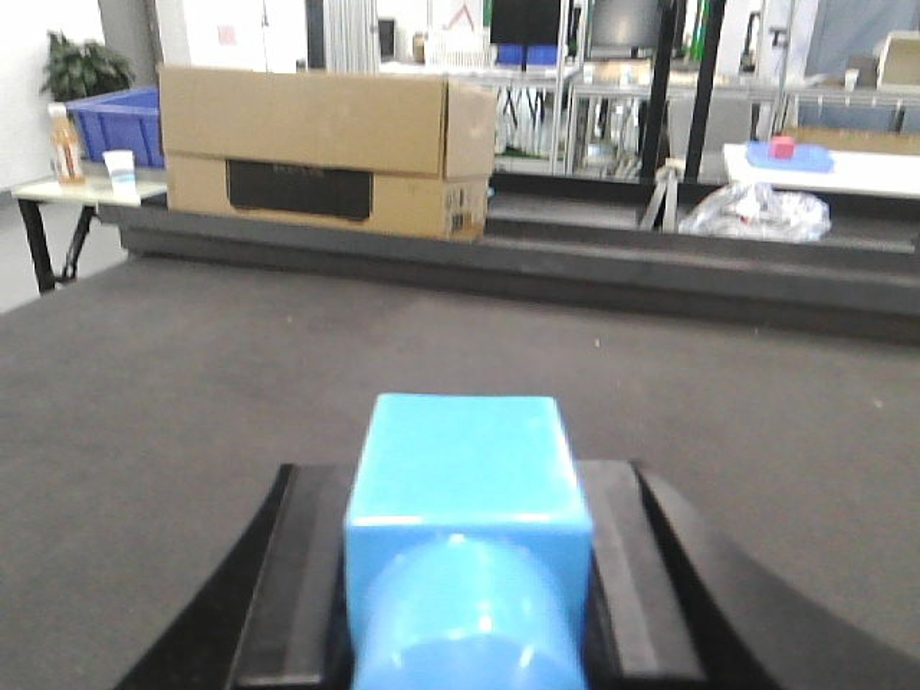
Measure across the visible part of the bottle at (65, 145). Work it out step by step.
Physical size ≈ 18.5 cm
Edges: (60, 104), (70, 182)
Apparent size = sqrt((70 - 60)^2 + (182 - 104)^2) = 79 px
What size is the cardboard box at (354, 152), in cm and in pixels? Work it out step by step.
Physical size ≈ 49.9 cm
Edges: (164, 142), (492, 160)
Apparent size = sqrt((492 - 164)^2 + (160 - 142)^2) = 328 px
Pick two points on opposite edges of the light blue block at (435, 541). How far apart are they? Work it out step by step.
Physical size ≈ 2.9 cm
Edges: (345, 541), (590, 541)
Apparent size = 590 - 345 = 245 px
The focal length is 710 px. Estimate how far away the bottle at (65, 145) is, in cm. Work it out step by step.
Depth = focal length * physical size / apparent size = 710 * 18.5 / 79 = 166.3 cm
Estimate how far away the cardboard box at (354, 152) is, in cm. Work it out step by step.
Depth = focal length * physical size / apparent size = 710 * 49.9 / 328 = 108.0 cm
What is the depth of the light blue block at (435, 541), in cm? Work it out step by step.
Depth = focal length * physical size / apparent size = 710 * 2.9 / 245 = 8.4 cm
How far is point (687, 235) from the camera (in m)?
1.113
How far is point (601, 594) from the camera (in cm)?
8.6
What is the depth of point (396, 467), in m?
0.095
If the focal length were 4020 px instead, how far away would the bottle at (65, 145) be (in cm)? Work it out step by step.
Depth = focal length * physical size / apparent size = 4020 * 18.5 / 79 = 941.4 cm
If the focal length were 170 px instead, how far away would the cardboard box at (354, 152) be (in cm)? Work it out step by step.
Depth = focal length * physical size / apparent size = 170 * 49.9 / 328 = 25.9 cm
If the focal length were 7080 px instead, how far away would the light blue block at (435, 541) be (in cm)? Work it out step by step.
Depth = focal length * physical size / apparent size = 7080 * 2.9 / 245 = 83.8 cm
